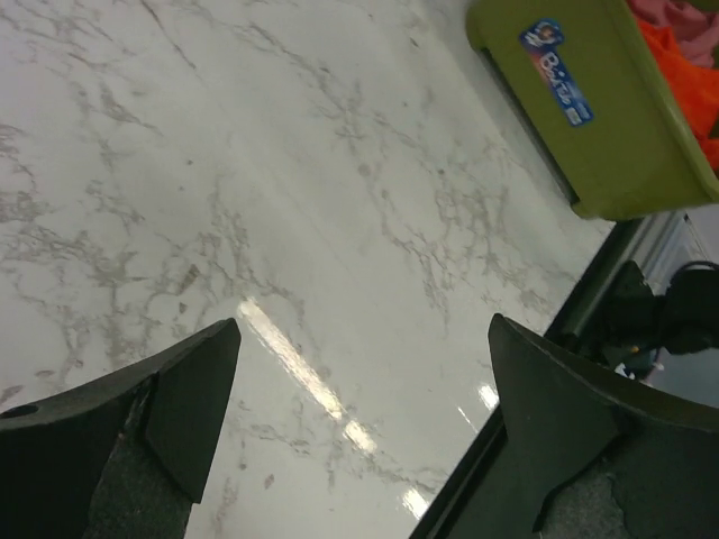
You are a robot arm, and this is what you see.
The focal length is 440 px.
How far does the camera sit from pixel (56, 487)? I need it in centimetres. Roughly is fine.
About 6 centimetres.
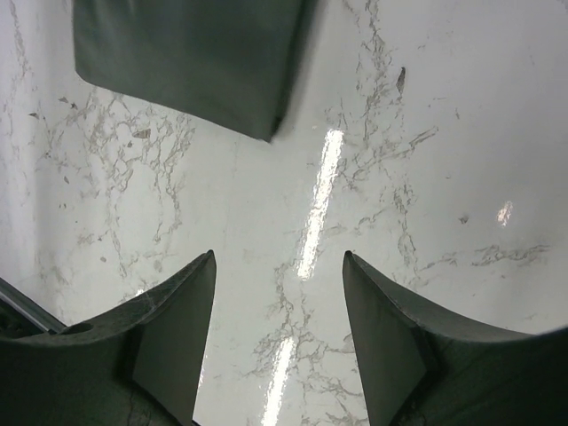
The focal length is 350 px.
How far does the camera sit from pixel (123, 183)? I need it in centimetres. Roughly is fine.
About 36 centimetres.
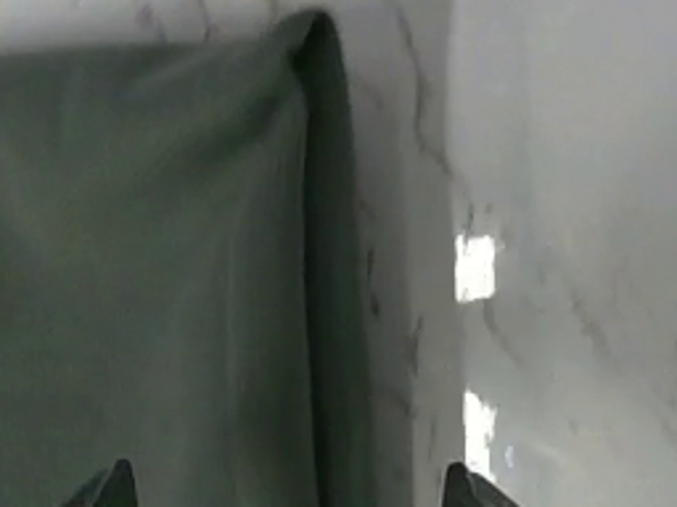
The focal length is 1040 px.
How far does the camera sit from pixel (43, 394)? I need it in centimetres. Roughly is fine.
About 21 centimetres.
